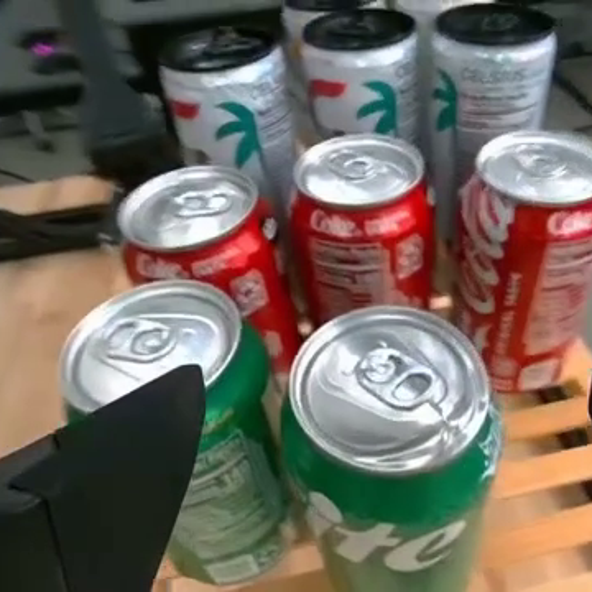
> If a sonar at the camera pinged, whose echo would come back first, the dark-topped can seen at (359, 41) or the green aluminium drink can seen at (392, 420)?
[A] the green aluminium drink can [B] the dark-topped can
[A]
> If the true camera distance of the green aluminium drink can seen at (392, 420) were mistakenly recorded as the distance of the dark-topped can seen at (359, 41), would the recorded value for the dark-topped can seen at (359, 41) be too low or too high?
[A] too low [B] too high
[A]
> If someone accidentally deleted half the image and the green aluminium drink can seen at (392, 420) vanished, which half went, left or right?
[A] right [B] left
[A]
